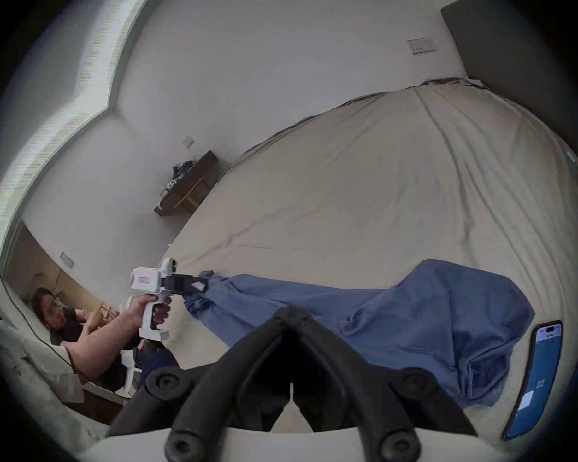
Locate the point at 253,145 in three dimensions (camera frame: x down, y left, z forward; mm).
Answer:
(-784, 323, 1512)

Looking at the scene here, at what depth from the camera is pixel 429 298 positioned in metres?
0.171

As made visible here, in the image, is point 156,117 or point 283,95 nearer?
point 283,95

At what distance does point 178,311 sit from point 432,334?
651 millimetres

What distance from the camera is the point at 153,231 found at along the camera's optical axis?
191.7 centimetres

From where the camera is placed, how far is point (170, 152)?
1818 mm

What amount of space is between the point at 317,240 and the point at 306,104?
1.181 m

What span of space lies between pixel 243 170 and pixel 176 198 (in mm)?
823

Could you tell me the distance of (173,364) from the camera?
315 mm

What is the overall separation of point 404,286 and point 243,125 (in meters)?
1.619

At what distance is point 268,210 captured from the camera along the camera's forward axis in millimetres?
549

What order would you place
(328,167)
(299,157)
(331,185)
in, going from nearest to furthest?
(331,185) < (328,167) < (299,157)

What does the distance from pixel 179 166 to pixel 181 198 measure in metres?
0.782

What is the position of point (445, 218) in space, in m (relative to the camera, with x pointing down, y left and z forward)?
(-0.022, -0.254, 0.218)

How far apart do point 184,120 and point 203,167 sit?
0.568 metres

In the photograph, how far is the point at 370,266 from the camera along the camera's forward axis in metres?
0.255

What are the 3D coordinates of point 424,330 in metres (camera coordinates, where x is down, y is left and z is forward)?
(0.119, -0.162, 0.152)

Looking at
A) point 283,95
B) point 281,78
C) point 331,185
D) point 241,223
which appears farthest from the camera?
point 283,95

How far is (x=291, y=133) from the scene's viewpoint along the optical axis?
1.115 metres

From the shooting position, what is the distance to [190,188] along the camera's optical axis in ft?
4.843

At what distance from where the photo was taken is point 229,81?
103.1cm

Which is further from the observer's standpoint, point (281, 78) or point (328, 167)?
point (281, 78)

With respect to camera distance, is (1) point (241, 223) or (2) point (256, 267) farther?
(1) point (241, 223)
